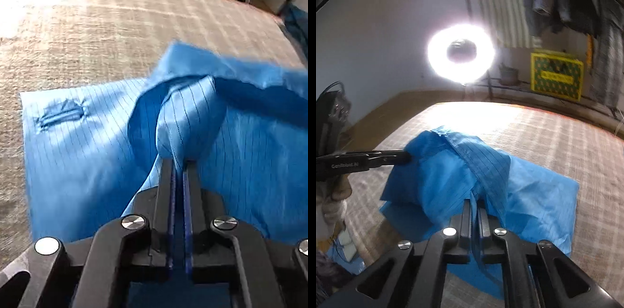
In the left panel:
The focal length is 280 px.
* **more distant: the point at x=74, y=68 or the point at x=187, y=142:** point at x=74, y=68
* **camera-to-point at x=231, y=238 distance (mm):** 77
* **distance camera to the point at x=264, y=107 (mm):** 162
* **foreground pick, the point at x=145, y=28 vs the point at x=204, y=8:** point at x=145, y=28
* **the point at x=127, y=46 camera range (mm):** 322
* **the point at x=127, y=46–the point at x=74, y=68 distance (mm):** 81
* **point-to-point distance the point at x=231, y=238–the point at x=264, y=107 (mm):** 111
